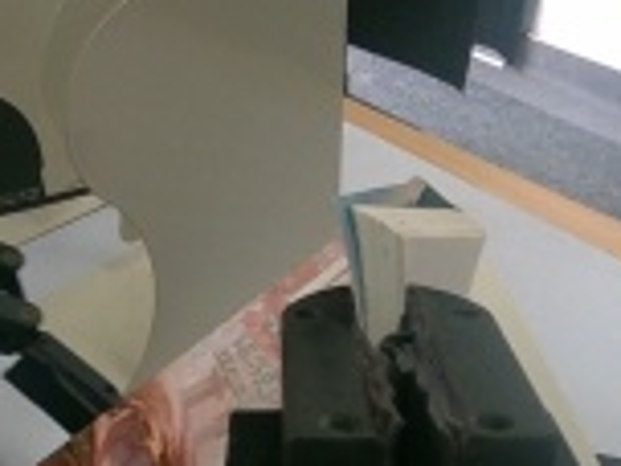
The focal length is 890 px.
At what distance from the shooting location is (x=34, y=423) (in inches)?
14.35

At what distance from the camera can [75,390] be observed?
0.944 ft

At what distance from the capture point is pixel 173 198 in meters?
0.34

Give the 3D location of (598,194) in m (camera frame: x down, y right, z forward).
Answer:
(-0.070, 0.540, 1.681)

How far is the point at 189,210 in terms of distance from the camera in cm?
34.9

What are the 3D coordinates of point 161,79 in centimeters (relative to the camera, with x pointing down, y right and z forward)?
(-5.2, -5.1, 31.0)

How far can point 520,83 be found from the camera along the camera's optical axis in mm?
2050

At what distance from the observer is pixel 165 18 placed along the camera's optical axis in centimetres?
30.0

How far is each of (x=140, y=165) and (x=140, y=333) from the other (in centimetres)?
11.5

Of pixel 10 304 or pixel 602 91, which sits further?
pixel 602 91

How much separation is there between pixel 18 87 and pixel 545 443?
39.3 cm

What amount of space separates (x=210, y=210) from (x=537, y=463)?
0.955ft

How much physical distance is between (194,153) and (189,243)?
40 mm

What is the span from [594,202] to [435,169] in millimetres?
1218

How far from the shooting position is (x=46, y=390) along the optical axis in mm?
289

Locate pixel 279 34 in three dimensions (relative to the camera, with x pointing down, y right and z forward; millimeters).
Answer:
(-74, -12, 343)

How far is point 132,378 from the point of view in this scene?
37.0 centimetres

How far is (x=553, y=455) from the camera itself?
75 mm

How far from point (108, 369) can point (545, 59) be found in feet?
5.83
